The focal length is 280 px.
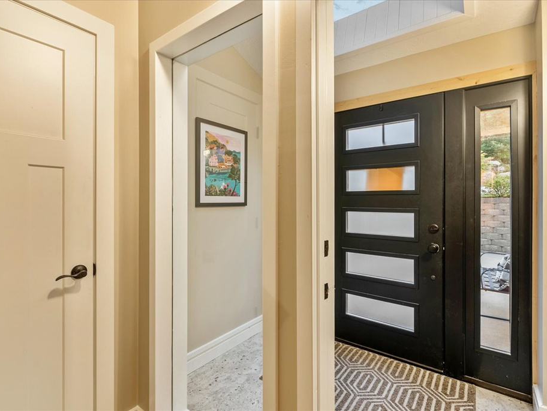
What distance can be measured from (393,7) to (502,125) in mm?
1142

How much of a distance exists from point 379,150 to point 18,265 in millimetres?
2334

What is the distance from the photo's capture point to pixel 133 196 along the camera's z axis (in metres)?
1.55

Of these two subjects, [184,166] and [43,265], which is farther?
[184,166]

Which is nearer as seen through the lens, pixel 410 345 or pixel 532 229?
pixel 532 229

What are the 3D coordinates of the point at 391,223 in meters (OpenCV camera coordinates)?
(0.95, 0.15, 2.25)

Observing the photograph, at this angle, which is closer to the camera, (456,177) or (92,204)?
(92,204)

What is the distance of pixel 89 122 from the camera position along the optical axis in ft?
4.43

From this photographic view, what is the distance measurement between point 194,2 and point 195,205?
1021mm

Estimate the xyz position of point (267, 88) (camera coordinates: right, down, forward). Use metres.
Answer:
(-0.02, -0.42, 1.01)

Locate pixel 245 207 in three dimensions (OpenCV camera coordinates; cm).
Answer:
(-17, 1, 167)

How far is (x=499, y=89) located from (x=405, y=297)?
1575 mm

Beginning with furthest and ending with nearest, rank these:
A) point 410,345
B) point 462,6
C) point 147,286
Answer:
point 410,345 > point 462,6 > point 147,286

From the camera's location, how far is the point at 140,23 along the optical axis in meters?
1.54

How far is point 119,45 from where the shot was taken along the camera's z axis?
4.83 ft

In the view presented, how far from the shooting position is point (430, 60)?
6.82 feet

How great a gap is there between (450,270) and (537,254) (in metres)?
0.49

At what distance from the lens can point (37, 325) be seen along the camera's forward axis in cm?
121

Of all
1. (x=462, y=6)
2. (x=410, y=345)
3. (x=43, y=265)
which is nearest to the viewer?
(x=43, y=265)

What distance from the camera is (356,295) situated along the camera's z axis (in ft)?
7.97

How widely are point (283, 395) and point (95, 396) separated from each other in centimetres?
103

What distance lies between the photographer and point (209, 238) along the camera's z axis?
1778mm

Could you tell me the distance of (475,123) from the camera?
1.89 m
